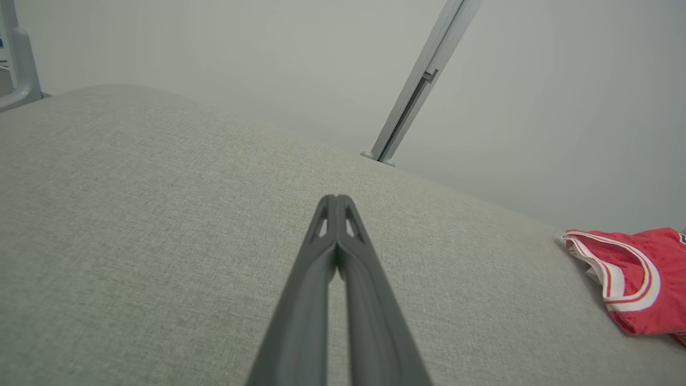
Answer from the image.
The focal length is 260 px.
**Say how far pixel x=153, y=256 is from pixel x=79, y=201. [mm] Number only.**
81

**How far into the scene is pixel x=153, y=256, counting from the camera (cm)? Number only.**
18.1

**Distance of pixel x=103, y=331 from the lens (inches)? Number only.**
5.5

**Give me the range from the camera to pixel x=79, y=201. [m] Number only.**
0.195

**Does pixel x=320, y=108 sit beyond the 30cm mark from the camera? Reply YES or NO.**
YES

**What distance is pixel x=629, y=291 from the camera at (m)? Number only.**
0.315

